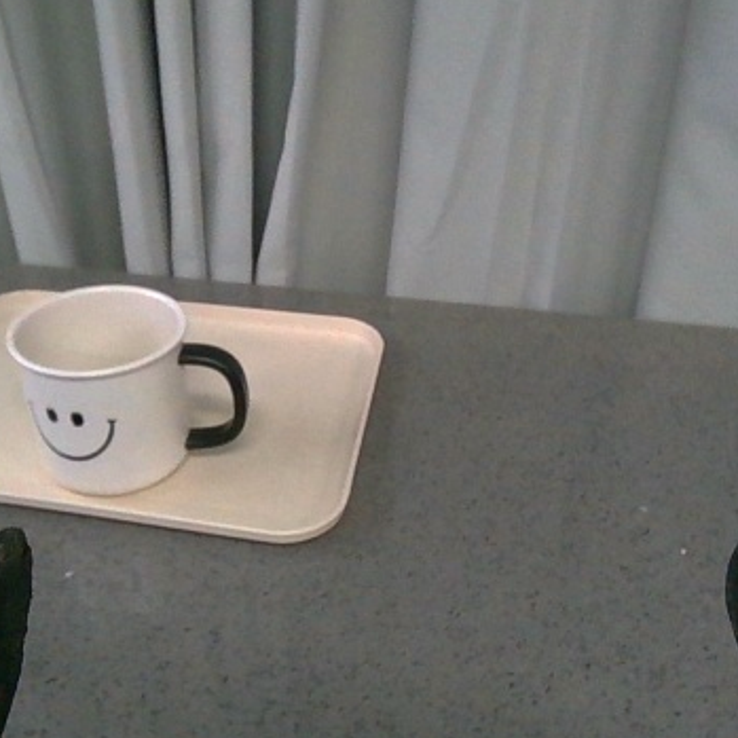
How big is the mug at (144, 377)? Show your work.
Actual span ≈ 10.8 cm
Endpoints: (30, 413), (226, 352)
Apparent span = √((226 - 30)² + (413 - 352)²) = 205 px
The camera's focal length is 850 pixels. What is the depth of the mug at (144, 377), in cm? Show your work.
Depth = focal length × actual span / apparent span = 850 × 10.8 / 205 = 44.8 cm
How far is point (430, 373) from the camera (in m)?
0.58
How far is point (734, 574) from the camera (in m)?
0.10
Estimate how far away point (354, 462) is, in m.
0.48
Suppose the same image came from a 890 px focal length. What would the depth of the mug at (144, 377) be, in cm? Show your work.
Depth = focal length × actual span / apparent span = 890 × 10.8 / 205 = 46.9 cm
